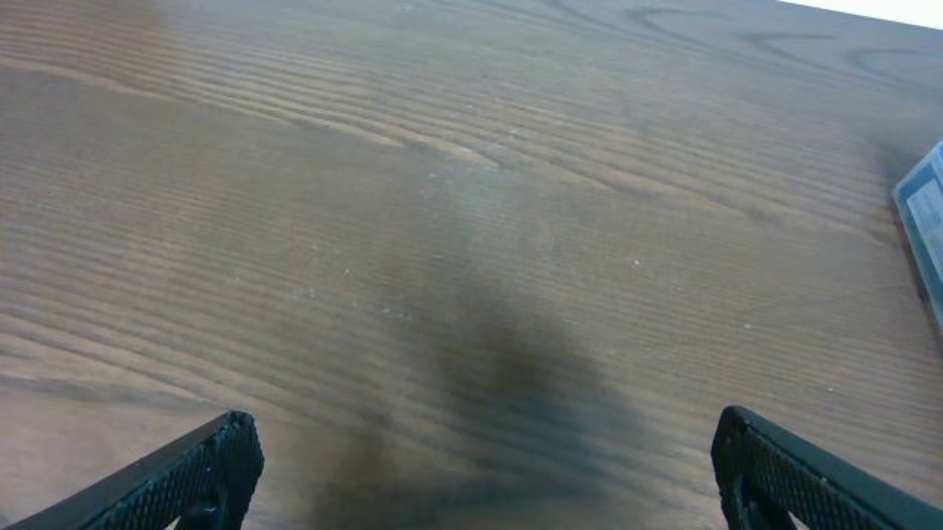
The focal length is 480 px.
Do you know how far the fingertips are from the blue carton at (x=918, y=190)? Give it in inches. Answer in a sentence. The distance from the fingertips to the blue carton is 14.1 inches.
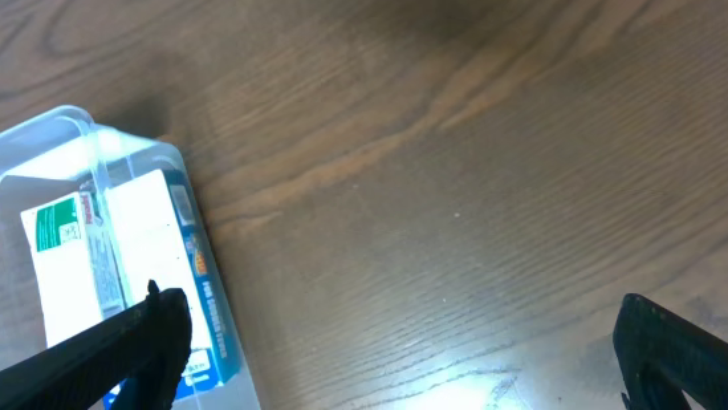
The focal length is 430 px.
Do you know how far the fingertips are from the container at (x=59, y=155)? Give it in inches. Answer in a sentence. The distance from the fingertips to the container is 13.6 inches.
